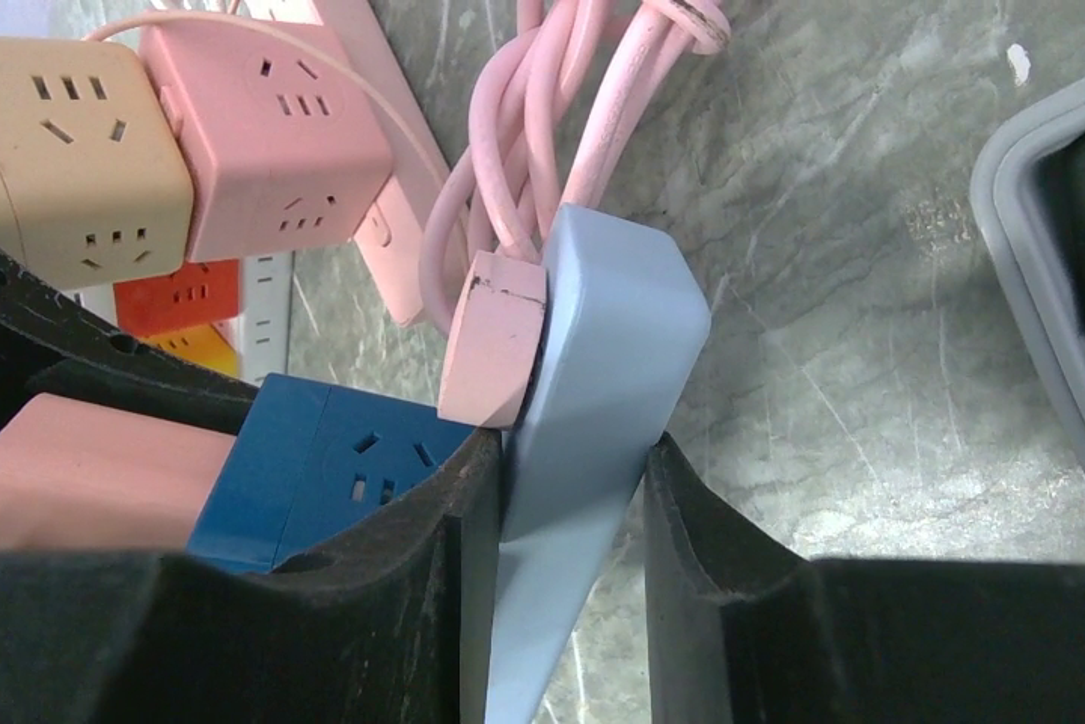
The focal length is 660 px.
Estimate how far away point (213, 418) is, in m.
0.17
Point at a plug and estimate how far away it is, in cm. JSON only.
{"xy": [74, 189], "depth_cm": 17.2}
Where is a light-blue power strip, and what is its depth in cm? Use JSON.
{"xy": [626, 331], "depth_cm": 11.7}
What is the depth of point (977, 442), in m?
0.15
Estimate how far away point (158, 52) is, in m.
0.19
